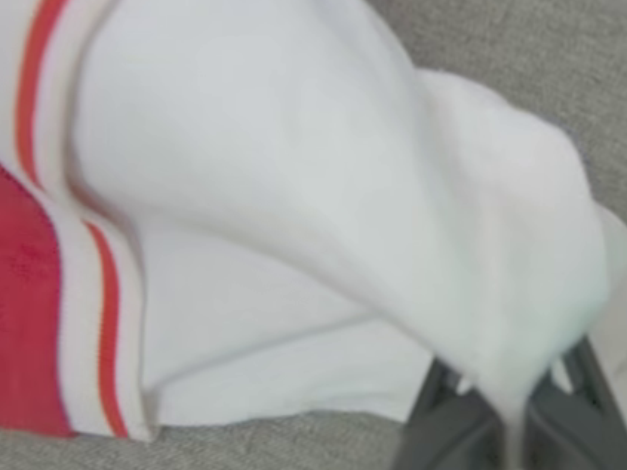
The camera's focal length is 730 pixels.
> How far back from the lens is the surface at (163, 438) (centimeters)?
approx. 17.3 cm
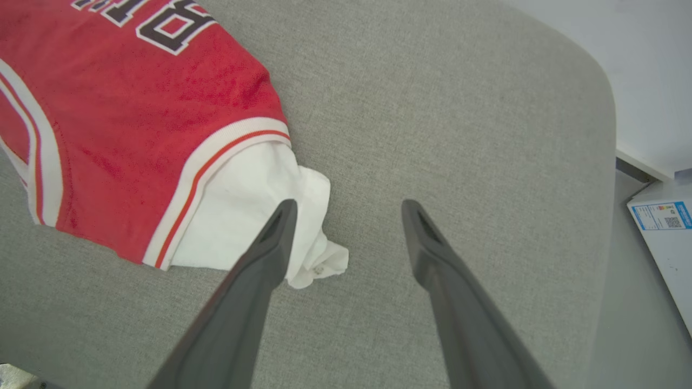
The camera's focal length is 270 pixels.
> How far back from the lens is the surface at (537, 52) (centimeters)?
approx. 29.3 cm
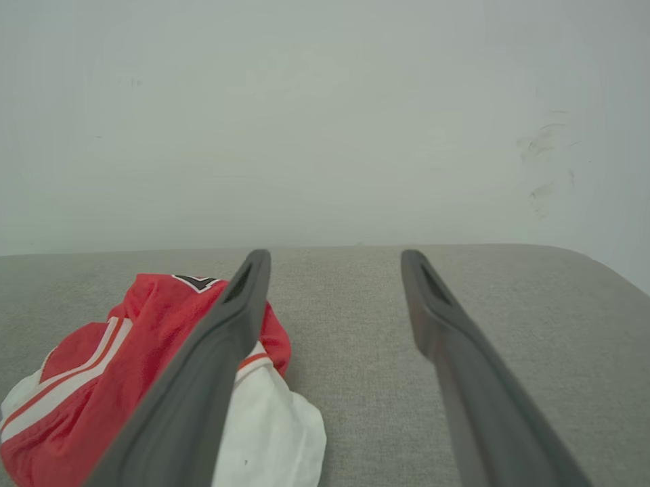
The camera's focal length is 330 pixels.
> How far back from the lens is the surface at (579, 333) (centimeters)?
approx. 30.1 cm
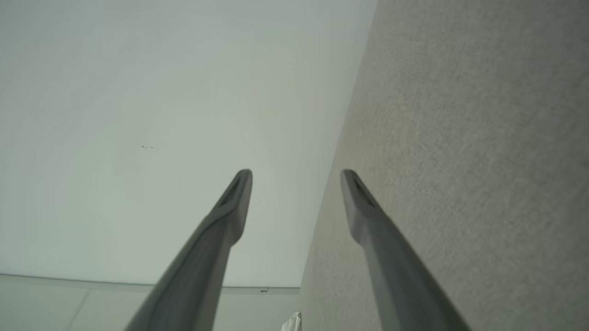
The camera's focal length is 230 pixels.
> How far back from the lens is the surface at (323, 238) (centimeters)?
approx. 46.2 cm
